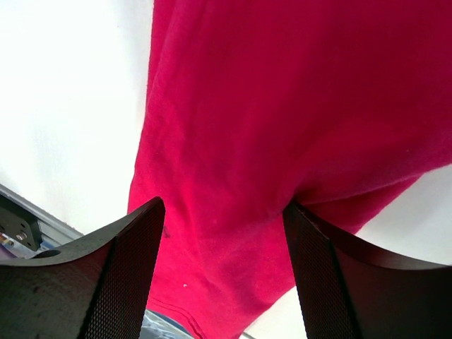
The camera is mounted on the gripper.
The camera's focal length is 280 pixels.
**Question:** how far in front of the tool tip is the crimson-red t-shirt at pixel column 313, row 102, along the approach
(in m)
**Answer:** 0.007m

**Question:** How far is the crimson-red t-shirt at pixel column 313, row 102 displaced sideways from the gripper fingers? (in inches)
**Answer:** 1.4in to the right

